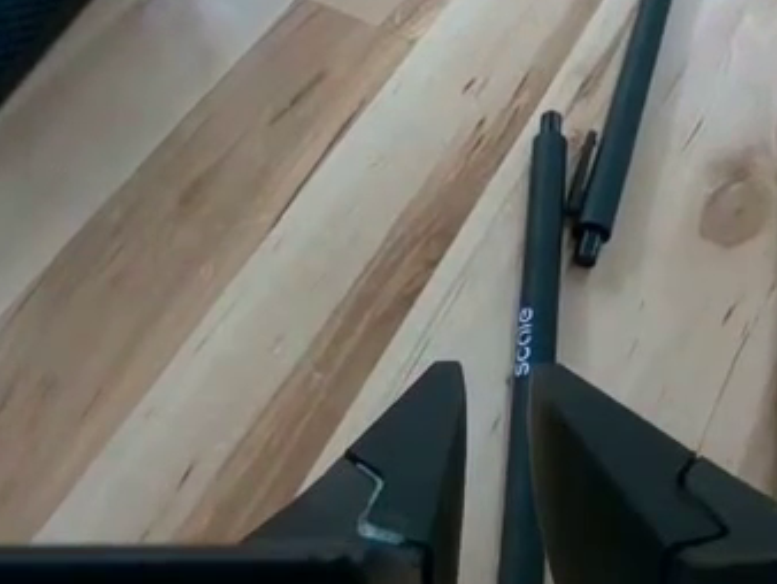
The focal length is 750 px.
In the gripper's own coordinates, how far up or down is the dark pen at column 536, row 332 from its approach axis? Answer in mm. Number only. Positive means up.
-22

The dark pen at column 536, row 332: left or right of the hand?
right

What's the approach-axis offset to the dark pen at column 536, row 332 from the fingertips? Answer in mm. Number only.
73

